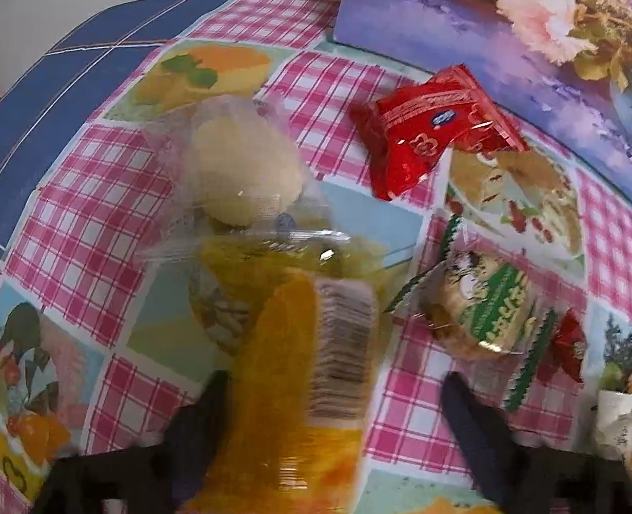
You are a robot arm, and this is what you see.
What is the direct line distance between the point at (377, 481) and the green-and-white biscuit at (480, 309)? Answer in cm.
Roughly 8.6 cm.
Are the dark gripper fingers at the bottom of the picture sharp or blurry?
Blurry
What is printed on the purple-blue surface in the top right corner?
A pale pink flower
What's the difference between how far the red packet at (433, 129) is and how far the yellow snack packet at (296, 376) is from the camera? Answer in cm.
Roughly 4.6 cm.
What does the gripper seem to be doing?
Picking up a wrapped snack
